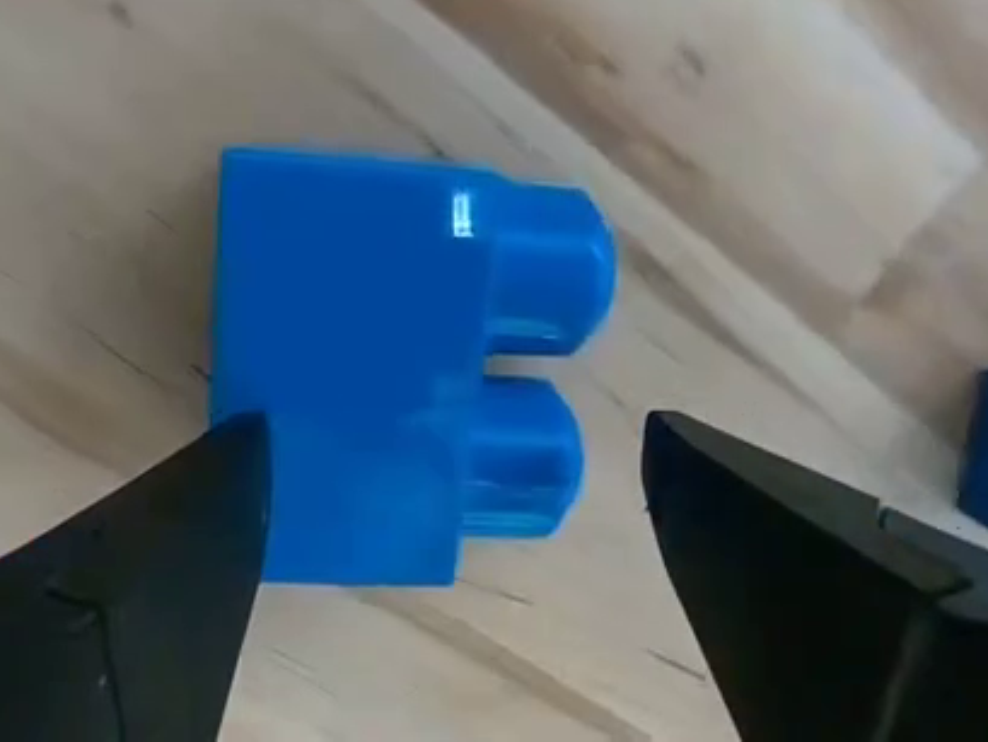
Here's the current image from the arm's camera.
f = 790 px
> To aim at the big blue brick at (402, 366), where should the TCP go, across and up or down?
Left: 0.9 cm, then up: 0.9 cm
